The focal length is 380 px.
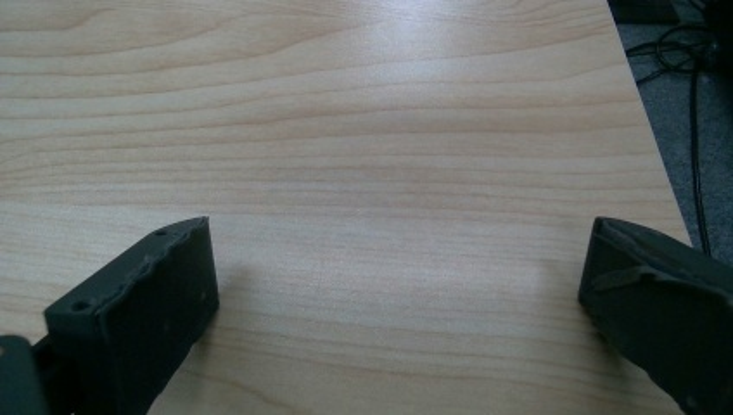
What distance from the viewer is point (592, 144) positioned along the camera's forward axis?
118mm

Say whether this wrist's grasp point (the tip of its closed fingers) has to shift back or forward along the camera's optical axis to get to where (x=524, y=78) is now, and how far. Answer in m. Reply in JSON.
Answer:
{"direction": "forward", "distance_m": 0.018}

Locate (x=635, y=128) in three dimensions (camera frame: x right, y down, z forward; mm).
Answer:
(87, -25, 120)

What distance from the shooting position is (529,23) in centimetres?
14.3

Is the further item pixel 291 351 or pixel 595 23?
pixel 595 23

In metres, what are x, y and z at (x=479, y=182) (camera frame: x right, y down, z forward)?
(0.034, -0.007, 0.112)

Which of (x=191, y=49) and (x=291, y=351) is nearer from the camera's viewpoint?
(x=291, y=351)

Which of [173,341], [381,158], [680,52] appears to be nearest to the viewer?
[173,341]

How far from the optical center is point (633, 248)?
69mm

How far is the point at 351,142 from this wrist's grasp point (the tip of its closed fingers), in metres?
0.030

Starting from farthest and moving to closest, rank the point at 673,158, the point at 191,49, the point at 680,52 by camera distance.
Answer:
1. the point at 680,52
2. the point at 673,158
3. the point at 191,49

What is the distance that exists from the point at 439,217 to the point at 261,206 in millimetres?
51

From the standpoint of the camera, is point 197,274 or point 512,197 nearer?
point 197,274

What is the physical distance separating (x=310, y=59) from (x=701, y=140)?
1.164 meters

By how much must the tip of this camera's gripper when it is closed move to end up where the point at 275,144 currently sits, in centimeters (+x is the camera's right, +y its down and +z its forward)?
(-3.7, -2.6, 0.6)

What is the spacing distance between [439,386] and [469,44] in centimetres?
11.6

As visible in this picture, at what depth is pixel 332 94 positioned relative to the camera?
5.01 inches

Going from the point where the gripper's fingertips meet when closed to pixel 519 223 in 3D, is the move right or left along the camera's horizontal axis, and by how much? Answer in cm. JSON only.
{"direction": "right", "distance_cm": 3.5}

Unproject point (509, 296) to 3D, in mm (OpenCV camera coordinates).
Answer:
(37, 23, 97)

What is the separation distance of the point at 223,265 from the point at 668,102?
1243 mm

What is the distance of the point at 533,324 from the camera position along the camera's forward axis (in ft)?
0.307

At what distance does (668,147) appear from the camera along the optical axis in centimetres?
91.6

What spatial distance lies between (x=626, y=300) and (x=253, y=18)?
0.491 feet

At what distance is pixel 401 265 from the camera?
101mm

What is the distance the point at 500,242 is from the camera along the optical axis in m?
0.103

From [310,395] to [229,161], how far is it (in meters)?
0.071

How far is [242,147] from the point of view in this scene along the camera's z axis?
0.118 meters
